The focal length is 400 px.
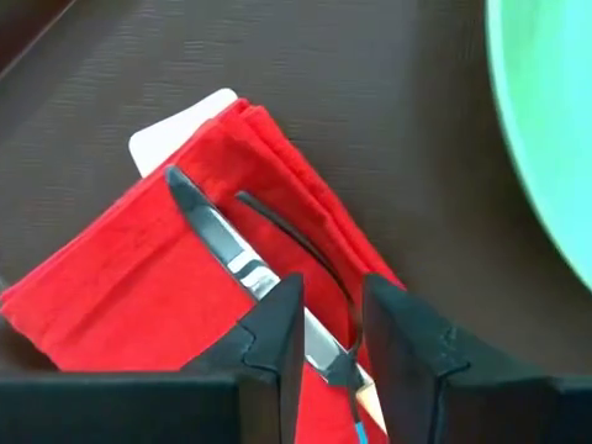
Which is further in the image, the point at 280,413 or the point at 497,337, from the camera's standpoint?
the point at 497,337

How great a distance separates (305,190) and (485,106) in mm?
77

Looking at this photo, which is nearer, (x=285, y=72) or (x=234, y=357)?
(x=234, y=357)

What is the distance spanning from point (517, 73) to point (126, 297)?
166 mm

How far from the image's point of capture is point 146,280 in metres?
0.151

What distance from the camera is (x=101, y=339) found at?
6.04 inches

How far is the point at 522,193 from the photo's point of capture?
0.501 feet

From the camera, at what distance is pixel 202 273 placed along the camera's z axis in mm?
150

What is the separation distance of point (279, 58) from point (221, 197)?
58 millimetres

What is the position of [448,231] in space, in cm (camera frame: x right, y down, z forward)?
(6.0, 0.4, 15.6)

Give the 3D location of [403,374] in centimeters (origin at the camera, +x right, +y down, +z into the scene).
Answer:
(2.1, 2.9, 7.6)

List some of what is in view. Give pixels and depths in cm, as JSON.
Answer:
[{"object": "fork", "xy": [287, 234], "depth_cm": 14.4}, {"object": "knife", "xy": [218, 234], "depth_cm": 14.4}, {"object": "white card", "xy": [181, 123], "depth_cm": 15.5}, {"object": "red napkin", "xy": [139, 284], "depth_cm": 15.2}]

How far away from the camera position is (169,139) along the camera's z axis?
0.511ft

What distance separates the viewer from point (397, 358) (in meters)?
0.079

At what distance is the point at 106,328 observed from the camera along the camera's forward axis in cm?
15.4

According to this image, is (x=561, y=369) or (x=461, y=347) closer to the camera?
(x=461, y=347)

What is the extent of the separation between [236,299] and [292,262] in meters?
0.026

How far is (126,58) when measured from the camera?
15.5 cm
